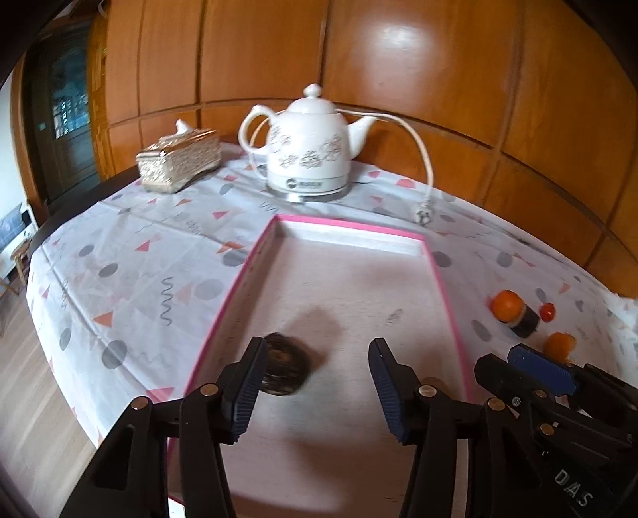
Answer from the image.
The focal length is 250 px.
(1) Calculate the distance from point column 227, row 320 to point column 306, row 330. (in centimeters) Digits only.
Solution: 6.6
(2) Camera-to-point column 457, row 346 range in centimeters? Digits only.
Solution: 16.7
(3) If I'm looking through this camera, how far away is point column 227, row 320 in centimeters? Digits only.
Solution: 18.3
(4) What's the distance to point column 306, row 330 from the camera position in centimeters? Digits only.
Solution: 20.1
